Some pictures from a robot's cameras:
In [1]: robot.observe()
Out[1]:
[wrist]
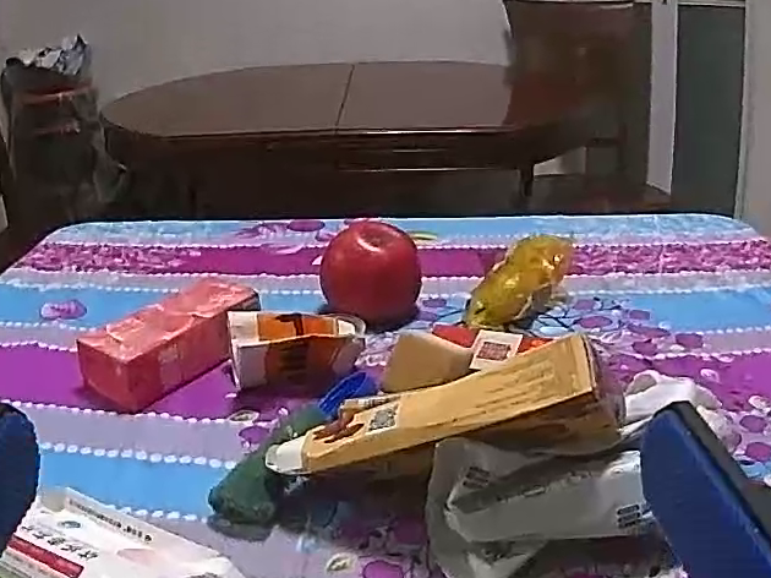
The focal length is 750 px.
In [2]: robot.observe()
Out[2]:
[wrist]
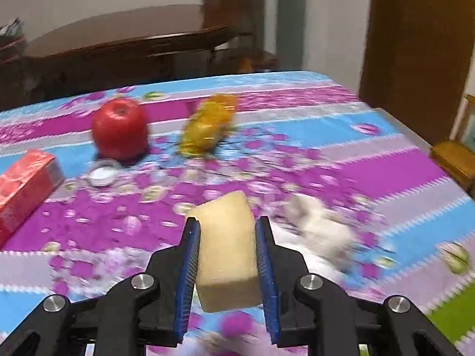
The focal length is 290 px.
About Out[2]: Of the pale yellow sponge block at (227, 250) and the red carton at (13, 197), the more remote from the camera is the red carton.
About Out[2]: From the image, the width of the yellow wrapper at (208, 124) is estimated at 0.051 metres.
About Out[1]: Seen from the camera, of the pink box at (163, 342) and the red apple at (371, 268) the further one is the red apple.
